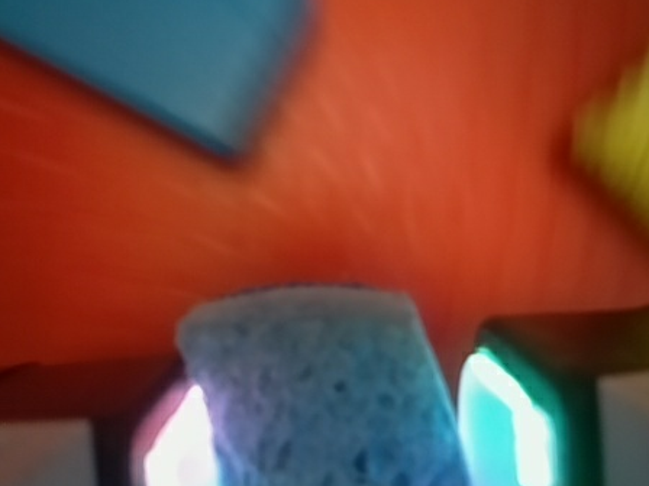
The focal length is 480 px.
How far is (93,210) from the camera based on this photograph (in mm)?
95

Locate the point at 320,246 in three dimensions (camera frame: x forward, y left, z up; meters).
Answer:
(0.095, 0.001, -0.001)

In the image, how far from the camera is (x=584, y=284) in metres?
0.095

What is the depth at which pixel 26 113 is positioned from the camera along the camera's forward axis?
94 millimetres

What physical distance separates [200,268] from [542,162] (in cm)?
7.2

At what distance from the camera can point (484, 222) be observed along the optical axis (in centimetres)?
9.5

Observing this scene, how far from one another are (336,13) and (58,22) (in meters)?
0.054

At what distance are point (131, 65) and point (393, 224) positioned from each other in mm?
58

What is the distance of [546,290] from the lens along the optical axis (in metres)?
0.095

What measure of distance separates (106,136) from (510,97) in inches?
3.22

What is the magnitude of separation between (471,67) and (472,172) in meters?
0.022

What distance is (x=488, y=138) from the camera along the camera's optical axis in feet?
0.310

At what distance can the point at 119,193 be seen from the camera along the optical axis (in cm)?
9.5

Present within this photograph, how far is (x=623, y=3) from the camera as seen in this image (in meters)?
0.094

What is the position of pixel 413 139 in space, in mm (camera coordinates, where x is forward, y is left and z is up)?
(94, -18, 21)

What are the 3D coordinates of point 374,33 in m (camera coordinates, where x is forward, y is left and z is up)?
(0.094, -0.010, 0.042)

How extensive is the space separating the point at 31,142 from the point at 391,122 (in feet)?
0.237

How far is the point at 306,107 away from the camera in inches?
3.71
